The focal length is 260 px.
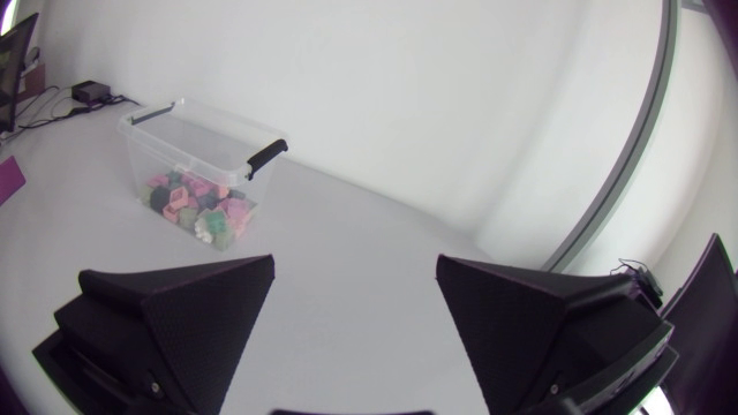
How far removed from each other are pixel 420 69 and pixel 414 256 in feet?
1.481

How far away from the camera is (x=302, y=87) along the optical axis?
2.111ft

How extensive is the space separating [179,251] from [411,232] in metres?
0.522

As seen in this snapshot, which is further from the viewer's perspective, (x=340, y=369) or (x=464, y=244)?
(x=464, y=244)

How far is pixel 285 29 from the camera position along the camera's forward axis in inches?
22.37

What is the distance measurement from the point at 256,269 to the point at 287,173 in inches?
24.21

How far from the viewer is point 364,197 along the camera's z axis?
2.323ft

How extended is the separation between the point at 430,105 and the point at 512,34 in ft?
1.021

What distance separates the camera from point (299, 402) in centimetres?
24.5

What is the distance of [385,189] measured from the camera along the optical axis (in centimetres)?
76.2

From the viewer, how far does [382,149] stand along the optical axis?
0.704m

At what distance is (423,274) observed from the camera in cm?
53.1

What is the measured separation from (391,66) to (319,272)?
1.647 ft

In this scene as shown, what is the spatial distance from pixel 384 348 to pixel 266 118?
25.36 inches

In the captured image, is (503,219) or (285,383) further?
(503,219)

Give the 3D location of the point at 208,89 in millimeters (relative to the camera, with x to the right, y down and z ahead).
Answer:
(-462, -323, 665)

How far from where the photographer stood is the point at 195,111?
44.1cm

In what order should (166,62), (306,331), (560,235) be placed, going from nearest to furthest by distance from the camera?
(306,331) → (166,62) → (560,235)

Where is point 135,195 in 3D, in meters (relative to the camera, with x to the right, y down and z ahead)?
(-0.461, 0.002, 0.398)

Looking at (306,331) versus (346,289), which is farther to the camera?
(346,289)

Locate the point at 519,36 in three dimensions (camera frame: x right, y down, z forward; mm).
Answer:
(418, -410, 495)

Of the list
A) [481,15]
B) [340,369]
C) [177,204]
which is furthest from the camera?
[481,15]

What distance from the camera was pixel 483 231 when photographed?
0.793 meters
